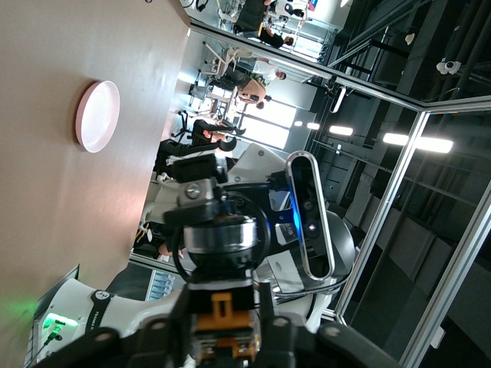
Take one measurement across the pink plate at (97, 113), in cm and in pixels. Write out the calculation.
Physical span: about 18.6 cm
Edges: (88, 151), (106, 80)
Apparent span = sqrt((106 - 88)^2 + (151 - 80)^2) = 73 px
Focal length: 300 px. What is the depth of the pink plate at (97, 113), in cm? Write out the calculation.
Depth = focal length * physical span / apparent span = 300 * 18.6 / 73 = 76.4 cm
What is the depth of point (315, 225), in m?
0.250
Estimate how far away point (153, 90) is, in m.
1.158
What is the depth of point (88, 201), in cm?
88.5
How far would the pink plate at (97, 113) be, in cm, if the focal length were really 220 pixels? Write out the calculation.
Depth = focal length * physical span / apparent span = 220 * 18.6 / 73 = 56.1 cm
